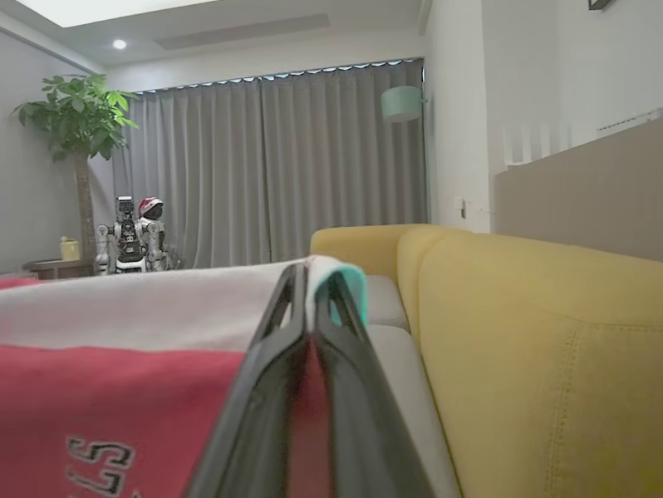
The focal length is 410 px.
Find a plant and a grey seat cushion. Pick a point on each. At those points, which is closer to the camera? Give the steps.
Plant: pixel (81, 115), depth ≈ 327.4 cm
Grey seat cushion: pixel (388, 313), depth ≈ 169.3 cm
Comparison: 169.3 < 327.4
Closer to the camera: grey seat cushion
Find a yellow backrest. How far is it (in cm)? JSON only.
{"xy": [631, 375], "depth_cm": 35.2}
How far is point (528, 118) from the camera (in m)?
1.603
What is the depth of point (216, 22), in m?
3.515
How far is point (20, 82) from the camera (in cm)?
310.2
